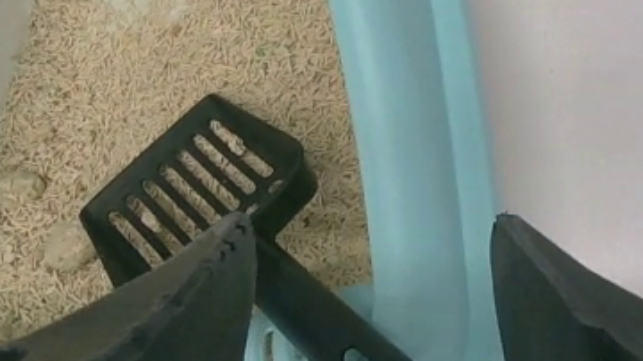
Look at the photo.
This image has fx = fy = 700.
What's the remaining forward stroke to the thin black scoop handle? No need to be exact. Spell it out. two centimetres
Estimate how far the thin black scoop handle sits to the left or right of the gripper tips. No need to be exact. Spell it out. left: two centimetres
